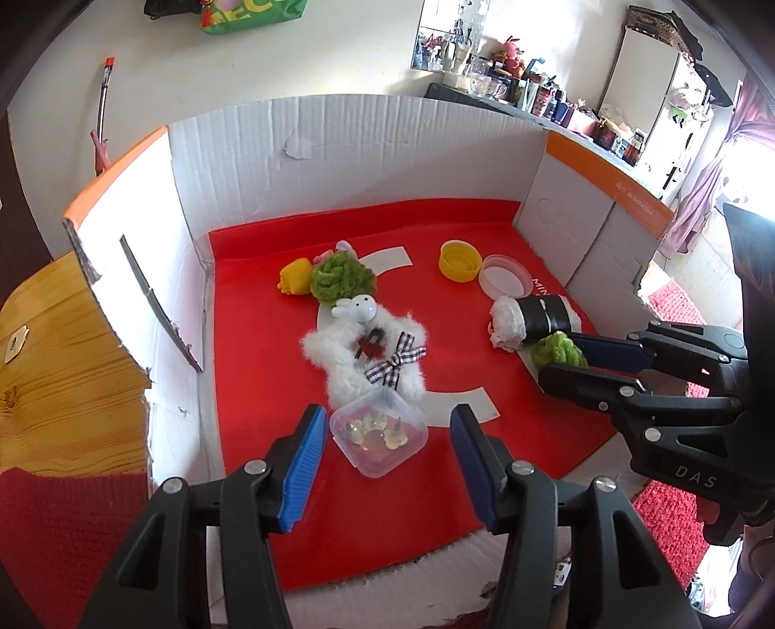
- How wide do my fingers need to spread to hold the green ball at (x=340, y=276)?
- Around 3.6cm across.
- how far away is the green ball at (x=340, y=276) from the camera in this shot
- That's 15.8cm.
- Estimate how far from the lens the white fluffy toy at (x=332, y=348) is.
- About 14.1cm.
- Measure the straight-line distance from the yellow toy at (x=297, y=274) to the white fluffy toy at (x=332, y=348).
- About 5.4cm, straight-line.
